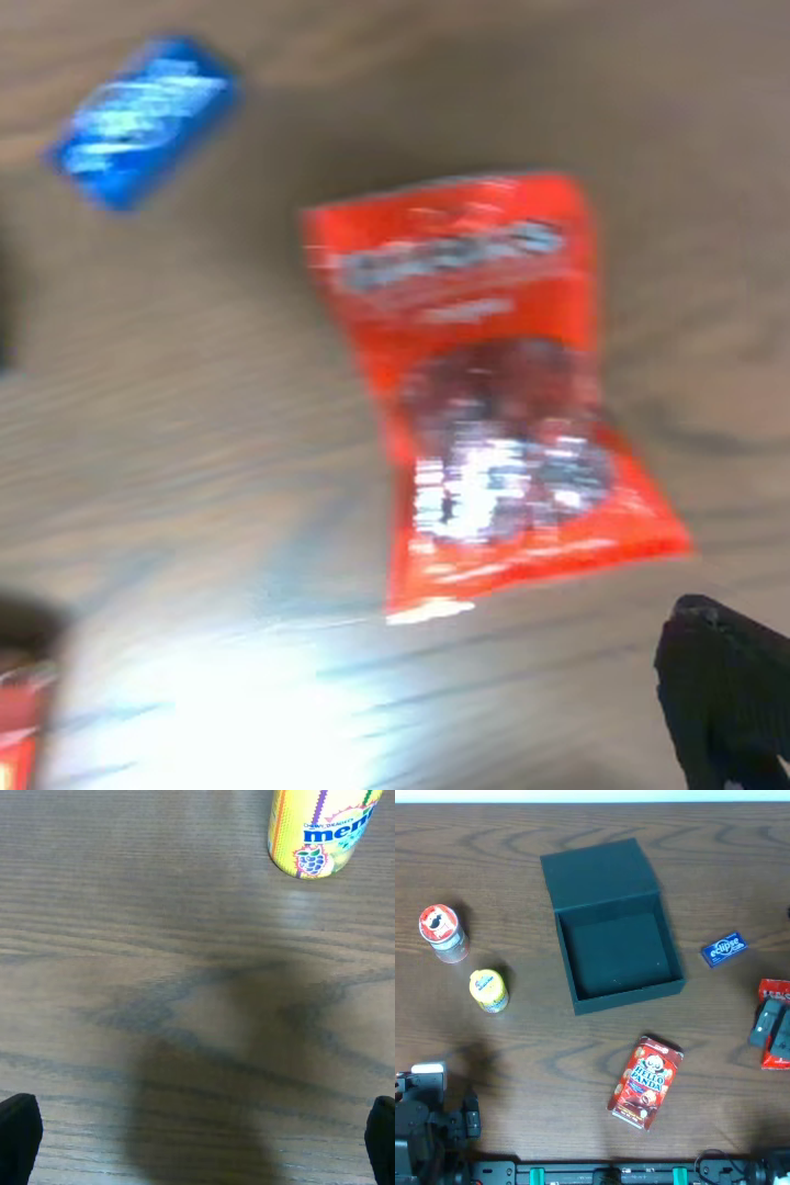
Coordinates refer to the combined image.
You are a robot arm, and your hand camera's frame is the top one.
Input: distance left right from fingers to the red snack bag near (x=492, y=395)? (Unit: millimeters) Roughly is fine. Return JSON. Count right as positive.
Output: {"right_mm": 66}
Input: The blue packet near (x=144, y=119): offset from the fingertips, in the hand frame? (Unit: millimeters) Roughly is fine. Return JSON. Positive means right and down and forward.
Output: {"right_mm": -71, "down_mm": -51, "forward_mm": 247}
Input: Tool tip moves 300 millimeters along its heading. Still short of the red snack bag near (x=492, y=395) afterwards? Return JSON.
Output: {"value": false}
